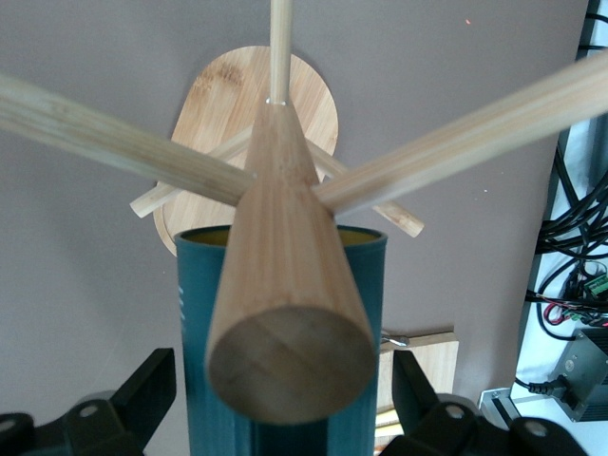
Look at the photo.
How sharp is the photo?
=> It's a bit soft and grainy, but the main objects are still clear.
is the camera less than 0.79 m away from the brown table @ (86,265)
(yes/no)
=> Yes
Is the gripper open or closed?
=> It's open.
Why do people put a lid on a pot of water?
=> A lid traps heat, so the water boils faster.
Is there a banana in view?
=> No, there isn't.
What is the depth value of the thick wooden post @ (285,313)?
=> 0.048 m
From where the camera stands, is the dark teal cup @ (201,328) or the oval wooden board @ (228,105) closer?
=> The dark teal cup
